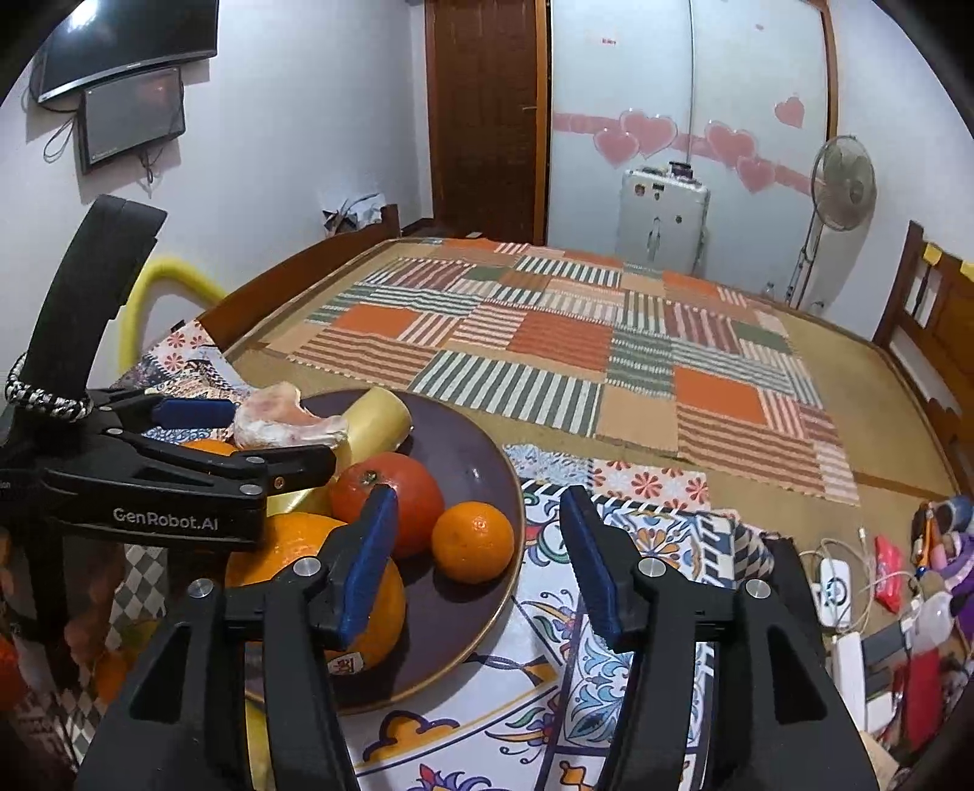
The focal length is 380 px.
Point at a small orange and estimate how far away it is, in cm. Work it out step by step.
Pixel: (472, 533)
Edges: (431, 542), (514, 542)
Size in pixels = 514 - 431 = 83 px
True size: about 3.2 cm
Distance from the camera = focal length * true size / size in pixels = 380 * 3.2 / 83 = 14.7 cm
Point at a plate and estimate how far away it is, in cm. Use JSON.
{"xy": [448, 616], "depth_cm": 13.4}
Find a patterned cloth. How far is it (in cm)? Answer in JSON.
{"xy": [583, 344], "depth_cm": 67.1}
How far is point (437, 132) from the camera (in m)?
2.120
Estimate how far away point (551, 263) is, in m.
1.003
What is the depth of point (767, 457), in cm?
44.2
